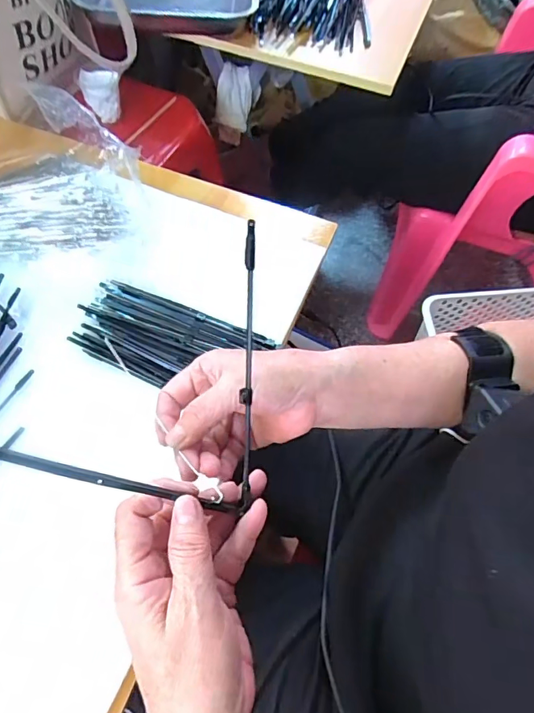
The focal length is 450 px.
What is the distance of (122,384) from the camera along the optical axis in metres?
0.427

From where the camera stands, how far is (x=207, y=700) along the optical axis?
7.89 inches

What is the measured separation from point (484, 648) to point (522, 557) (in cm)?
4.3

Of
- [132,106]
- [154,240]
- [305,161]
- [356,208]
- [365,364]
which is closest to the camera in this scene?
[365,364]

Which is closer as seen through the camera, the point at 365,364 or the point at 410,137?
the point at 365,364

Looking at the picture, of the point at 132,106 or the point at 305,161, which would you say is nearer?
the point at 132,106

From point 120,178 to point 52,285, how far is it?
175 mm

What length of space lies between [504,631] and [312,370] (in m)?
0.177

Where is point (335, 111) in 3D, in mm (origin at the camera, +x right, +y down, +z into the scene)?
(129, -467, 883)

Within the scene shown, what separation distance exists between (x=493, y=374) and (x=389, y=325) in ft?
2.251

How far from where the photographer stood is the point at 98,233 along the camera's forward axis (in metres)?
0.515

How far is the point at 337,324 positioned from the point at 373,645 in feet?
2.751

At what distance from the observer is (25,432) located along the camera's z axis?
0.399 metres

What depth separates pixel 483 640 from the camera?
0.665ft

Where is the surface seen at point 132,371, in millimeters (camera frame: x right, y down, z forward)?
(-131, 16, 431)

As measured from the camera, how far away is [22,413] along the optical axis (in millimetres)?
405

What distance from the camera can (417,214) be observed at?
2.831ft

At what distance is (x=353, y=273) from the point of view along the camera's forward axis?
116.7 centimetres

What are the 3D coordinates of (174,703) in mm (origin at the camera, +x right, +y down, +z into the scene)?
(-42, 158, 200)

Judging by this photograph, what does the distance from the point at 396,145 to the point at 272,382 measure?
0.706 metres

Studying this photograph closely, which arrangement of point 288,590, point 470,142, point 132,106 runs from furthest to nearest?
point 470,142, point 132,106, point 288,590

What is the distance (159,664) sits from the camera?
20.6 cm

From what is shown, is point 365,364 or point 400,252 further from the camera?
point 400,252
